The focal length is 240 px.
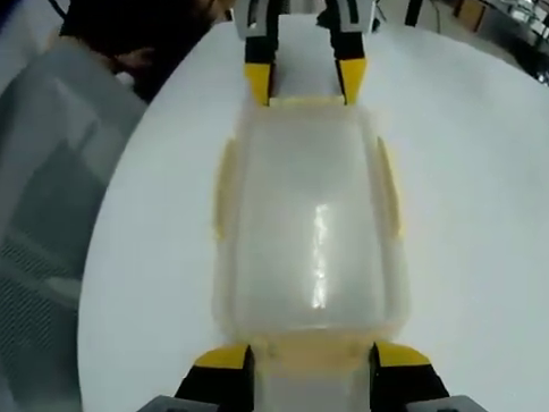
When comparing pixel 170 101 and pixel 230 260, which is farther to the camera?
pixel 170 101

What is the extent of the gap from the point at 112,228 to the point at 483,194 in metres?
0.307

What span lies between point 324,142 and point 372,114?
0.059 m

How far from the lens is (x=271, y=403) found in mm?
100

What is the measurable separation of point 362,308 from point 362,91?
7.72 inches

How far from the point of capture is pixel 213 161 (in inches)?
7.18

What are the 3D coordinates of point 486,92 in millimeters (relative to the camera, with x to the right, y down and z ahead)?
(281, -173, 208)

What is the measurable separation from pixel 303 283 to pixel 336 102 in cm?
15.5

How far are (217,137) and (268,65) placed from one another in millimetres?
73

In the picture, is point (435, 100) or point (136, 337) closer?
point (136, 337)

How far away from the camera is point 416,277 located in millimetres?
121

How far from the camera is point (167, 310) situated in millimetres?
133

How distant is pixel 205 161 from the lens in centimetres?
18.4

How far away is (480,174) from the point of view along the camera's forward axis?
0.489ft

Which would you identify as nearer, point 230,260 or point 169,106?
point 230,260

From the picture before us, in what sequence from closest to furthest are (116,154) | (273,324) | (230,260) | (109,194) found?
(273,324) → (230,260) → (109,194) → (116,154)

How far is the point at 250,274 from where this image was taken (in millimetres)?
136

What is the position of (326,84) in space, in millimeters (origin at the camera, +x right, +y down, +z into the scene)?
(47, -123, 216)

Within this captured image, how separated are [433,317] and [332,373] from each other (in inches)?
2.73

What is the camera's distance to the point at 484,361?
84 mm

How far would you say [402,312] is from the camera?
113 mm

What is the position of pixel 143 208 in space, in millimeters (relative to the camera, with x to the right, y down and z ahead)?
(-106, -1, 173)

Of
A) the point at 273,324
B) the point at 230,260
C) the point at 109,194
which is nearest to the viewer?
the point at 273,324
